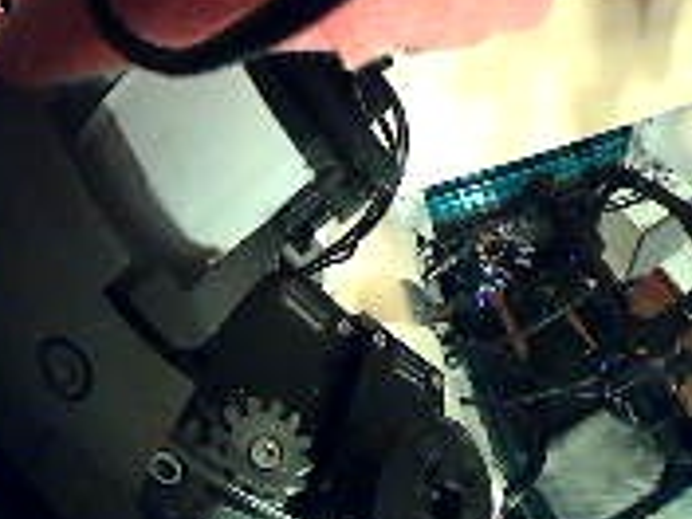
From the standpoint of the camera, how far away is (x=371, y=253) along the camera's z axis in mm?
276

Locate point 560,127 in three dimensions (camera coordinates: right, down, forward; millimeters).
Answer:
(204, -115, 216)

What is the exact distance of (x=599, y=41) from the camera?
14.2cm

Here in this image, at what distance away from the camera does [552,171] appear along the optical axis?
1.028 feet

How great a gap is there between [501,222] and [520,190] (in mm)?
56

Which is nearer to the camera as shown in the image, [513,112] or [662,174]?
[513,112]

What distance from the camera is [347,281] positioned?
0.263 metres

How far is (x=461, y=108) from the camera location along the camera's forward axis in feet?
0.680

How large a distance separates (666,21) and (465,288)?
56.8 centimetres

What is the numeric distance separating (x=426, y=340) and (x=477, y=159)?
0.166 metres

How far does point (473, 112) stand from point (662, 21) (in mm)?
235

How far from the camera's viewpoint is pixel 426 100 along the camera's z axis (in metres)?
0.204

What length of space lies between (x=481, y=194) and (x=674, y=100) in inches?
11.36

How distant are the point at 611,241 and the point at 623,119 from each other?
3.594 ft

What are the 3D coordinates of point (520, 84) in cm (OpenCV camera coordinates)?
(14.1, -13.9, 18.6)

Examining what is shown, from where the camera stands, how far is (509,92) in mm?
192

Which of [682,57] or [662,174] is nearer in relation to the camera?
[682,57]

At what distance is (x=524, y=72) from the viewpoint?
177 mm

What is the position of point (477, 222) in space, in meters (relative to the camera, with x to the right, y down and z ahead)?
(0.177, -0.044, 0.385)

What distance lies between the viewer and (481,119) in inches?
8.45
